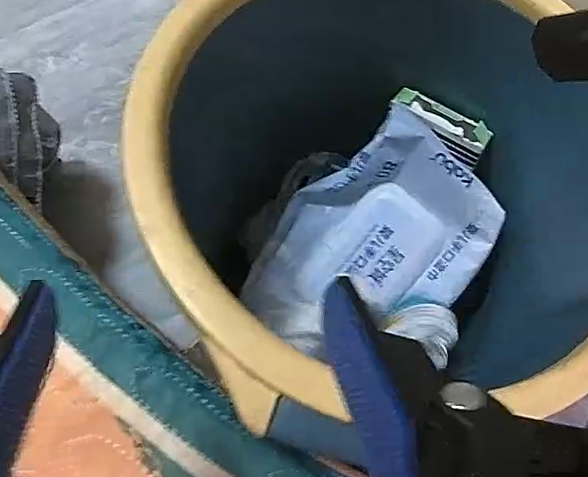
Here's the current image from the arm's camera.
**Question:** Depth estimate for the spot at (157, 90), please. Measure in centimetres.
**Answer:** 22.0

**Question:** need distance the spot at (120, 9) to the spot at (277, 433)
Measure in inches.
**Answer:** 22.5

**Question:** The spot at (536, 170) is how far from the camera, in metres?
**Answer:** 0.330

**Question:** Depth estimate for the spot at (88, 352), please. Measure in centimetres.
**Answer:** 19.9

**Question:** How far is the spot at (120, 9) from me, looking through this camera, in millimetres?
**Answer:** 592

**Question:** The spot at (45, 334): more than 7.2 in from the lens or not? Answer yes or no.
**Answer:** no

